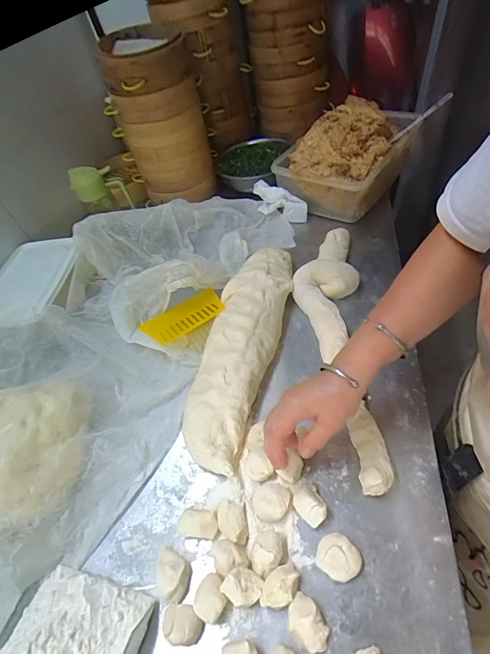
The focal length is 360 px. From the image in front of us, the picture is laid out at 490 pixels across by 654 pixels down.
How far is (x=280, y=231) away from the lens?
29.72 inches

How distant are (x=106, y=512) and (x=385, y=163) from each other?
76.4 cm

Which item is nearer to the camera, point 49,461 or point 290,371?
point 49,461

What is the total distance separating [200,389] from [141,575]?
22.1 centimetres

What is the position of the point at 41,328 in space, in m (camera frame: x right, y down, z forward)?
(-0.336, 0.002, 0.586)

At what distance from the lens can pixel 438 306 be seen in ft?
1.235

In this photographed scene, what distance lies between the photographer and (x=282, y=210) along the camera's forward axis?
78.7cm

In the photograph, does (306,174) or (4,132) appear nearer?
(306,174)

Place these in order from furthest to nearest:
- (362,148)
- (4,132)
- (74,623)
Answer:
(4,132), (362,148), (74,623)

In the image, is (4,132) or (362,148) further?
(4,132)

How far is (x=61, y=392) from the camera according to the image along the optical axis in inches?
19.50

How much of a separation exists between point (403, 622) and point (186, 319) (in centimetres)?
46.5

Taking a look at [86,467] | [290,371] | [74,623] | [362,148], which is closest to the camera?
[74,623]

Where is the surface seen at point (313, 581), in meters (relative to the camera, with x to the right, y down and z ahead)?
(0.072, 0.265, 0.371)

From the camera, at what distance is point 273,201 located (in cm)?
77.2

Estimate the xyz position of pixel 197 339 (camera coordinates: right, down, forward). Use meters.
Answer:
(-0.080, 0.021, 0.601)

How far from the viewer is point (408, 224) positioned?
46.38 inches

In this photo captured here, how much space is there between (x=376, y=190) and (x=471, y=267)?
1.379 feet

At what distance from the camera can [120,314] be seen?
1.953 feet

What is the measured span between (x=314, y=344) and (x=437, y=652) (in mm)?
363

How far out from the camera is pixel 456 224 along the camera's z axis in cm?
33.9

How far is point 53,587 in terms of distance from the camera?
15.21 inches

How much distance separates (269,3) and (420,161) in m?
0.625
